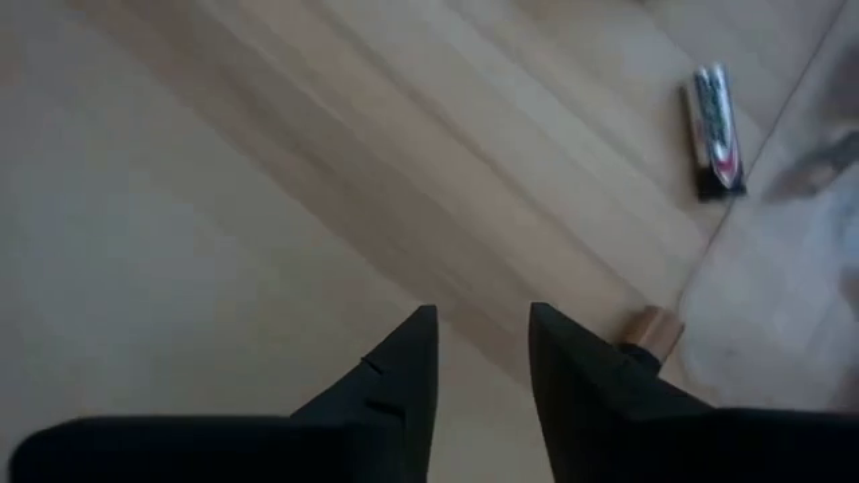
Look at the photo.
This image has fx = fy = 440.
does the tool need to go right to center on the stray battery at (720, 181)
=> Yes
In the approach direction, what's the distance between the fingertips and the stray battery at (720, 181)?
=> The stray battery at (720, 181): 6.5 centimetres.
